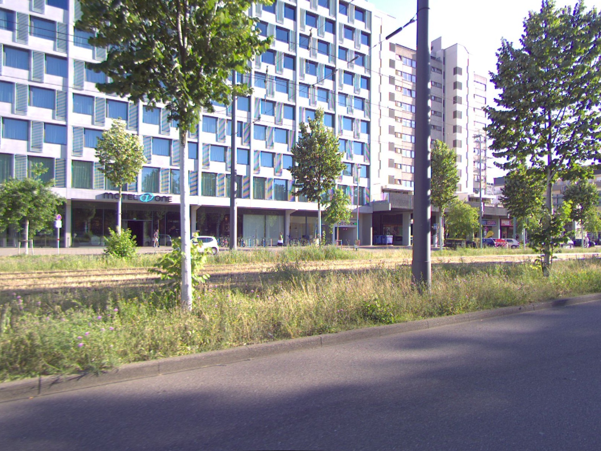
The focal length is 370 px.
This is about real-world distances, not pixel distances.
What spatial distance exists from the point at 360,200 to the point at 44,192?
116 feet

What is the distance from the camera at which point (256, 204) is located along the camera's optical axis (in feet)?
137

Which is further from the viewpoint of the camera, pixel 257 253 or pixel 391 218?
pixel 391 218

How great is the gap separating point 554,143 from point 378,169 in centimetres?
5385

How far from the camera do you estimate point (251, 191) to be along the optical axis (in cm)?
4077

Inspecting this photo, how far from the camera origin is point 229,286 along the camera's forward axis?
302 inches

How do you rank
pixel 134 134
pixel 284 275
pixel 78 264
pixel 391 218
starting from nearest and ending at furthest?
pixel 284 275 < pixel 78 264 < pixel 134 134 < pixel 391 218

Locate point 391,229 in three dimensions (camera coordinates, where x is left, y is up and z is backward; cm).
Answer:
(-1450, -58, -5989)

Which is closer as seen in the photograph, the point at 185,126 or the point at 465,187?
the point at 185,126

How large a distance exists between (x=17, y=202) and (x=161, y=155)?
45.2 ft

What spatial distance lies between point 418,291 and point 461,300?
0.88 m

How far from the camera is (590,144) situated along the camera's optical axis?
32.5ft

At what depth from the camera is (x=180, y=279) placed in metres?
5.32

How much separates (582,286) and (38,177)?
97.4 feet

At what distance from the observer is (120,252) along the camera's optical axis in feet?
48.2

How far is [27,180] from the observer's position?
24067 millimetres

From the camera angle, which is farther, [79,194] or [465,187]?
[465,187]

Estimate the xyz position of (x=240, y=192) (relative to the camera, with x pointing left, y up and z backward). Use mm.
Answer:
(6560, 3474, -39949)

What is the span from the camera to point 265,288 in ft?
23.8

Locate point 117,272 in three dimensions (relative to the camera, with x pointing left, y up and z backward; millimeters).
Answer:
(5308, -1307, -10482)

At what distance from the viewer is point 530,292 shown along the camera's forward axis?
25.9 feet

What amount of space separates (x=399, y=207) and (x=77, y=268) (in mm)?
48731

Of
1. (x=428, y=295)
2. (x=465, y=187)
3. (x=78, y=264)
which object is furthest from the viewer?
(x=465, y=187)
